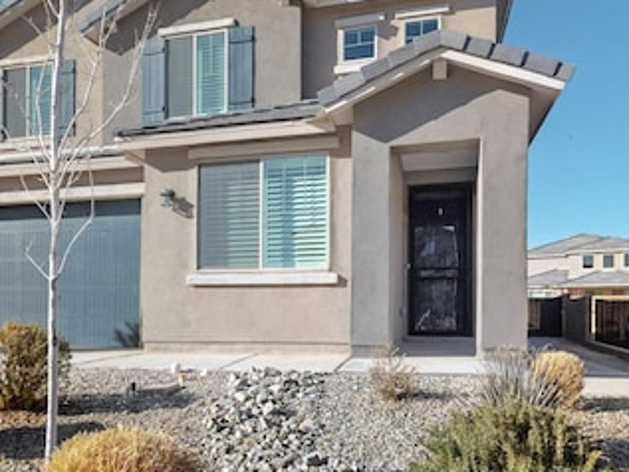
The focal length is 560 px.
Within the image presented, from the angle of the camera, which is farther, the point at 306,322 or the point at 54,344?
the point at 306,322

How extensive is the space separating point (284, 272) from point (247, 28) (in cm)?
604

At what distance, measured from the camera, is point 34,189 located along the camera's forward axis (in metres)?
11.4

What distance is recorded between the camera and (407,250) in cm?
1239

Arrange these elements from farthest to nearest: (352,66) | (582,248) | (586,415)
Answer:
1. (582,248)
2. (352,66)
3. (586,415)

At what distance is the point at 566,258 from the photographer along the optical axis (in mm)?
45135

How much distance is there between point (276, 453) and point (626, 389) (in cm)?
502

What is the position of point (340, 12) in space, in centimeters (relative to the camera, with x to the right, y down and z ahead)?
(48, -474, 1281)

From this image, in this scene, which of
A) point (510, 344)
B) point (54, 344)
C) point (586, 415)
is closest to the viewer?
point (54, 344)

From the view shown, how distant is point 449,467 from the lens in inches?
151

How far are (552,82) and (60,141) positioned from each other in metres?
6.43

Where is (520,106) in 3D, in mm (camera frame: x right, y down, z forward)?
(2842, -1779, 8532)

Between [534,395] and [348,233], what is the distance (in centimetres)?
477

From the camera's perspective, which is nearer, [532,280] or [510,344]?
[510,344]

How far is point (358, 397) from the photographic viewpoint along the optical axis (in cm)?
626

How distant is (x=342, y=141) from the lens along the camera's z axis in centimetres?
953

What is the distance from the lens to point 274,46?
12.5 m

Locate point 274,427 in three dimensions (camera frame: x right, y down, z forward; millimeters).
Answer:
(-404, 1916, 5460)

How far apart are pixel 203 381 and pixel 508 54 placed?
19.9 ft

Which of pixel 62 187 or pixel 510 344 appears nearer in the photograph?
pixel 62 187

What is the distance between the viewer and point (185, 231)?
9.91 meters

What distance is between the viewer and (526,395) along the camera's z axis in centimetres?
494

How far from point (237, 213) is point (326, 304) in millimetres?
2223
